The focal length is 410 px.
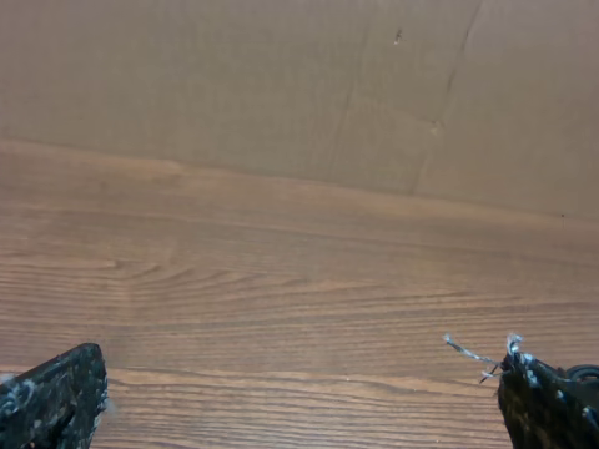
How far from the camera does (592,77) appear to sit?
613mm

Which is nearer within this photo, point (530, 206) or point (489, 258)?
point (489, 258)

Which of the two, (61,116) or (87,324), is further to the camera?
(61,116)

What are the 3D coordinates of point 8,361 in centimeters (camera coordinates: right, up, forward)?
(-19.4, -9.1, 27.1)

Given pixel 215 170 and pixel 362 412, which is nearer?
pixel 362 412

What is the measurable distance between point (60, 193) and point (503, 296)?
516 mm

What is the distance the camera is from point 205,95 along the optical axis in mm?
559

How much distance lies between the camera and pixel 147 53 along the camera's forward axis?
0.525m

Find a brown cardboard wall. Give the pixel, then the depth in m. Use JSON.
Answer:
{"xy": [282, 87], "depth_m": 0.566}

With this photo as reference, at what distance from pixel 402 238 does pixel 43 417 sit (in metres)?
0.489

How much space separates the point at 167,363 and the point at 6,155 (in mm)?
397

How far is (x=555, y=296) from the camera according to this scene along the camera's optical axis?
1.573 feet

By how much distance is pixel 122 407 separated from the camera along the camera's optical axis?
0.259 metres

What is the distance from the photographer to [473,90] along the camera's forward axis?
601 millimetres

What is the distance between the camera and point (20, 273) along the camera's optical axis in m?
0.342

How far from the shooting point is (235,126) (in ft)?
1.917

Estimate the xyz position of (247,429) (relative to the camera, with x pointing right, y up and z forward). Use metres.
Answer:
(-0.034, -0.133, 0.262)

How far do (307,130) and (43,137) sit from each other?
366 mm
